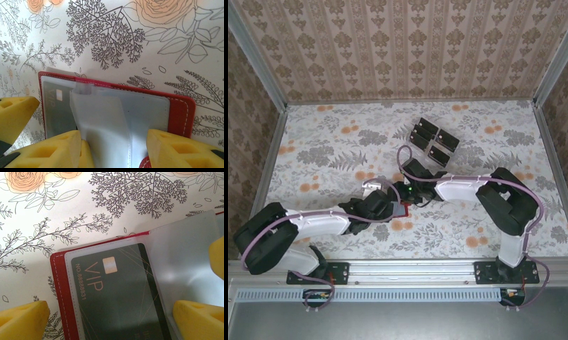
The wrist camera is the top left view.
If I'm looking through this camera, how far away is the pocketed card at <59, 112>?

about 0.143 meters

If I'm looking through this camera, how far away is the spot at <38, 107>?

about 0.190 meters

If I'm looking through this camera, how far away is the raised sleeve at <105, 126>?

about 0.113 meters

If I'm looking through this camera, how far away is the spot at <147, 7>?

about 0.086 meters

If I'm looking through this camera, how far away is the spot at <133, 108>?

about 0.097 meters

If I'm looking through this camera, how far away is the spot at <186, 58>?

about 0.078 meters

